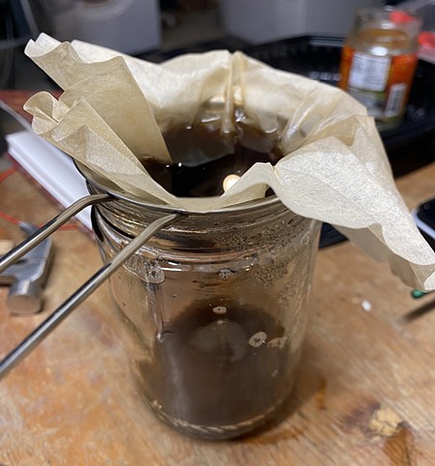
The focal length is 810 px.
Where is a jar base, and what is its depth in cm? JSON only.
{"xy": [215, 428], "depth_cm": 46.1}
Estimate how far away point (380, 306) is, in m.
0.544
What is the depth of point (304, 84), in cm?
48.1
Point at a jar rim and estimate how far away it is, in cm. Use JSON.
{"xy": [165, 207], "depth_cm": 37.3}
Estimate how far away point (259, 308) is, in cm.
44.5
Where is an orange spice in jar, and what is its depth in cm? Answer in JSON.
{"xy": [381, 62], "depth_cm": 67.5}
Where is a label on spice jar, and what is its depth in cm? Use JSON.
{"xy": [378, 81], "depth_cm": 68.4}
